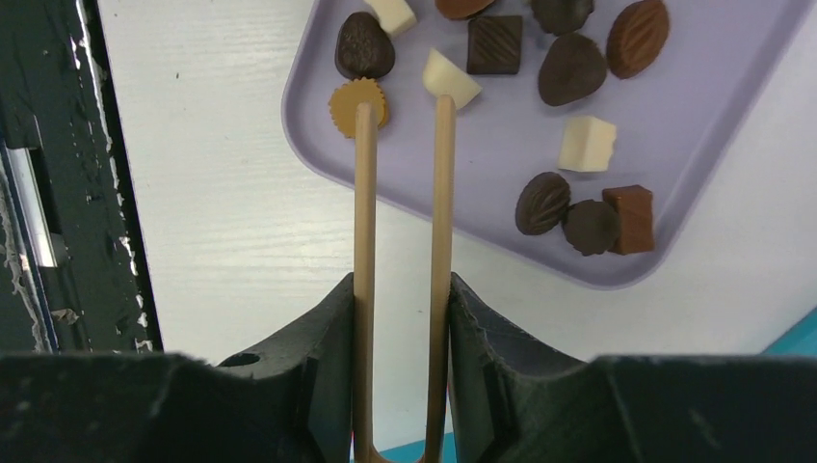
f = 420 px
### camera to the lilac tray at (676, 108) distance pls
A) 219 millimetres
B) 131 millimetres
A) 219 millimetres

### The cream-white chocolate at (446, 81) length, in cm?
2.8 centimetres

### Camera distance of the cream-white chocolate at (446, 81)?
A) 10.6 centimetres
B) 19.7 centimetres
B) 19.7 centimetres

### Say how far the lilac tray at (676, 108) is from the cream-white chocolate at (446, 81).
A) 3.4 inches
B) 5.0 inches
B) 5.0 inches

